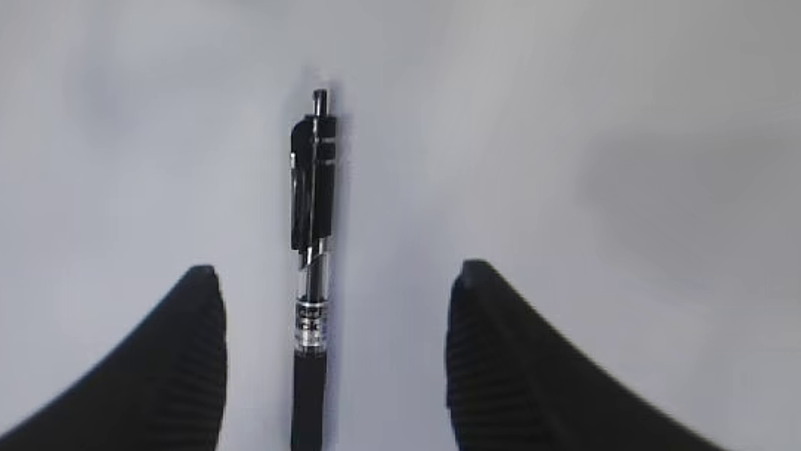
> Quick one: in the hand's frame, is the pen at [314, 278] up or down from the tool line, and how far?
down by 7.7 cm
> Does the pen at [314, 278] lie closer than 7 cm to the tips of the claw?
no
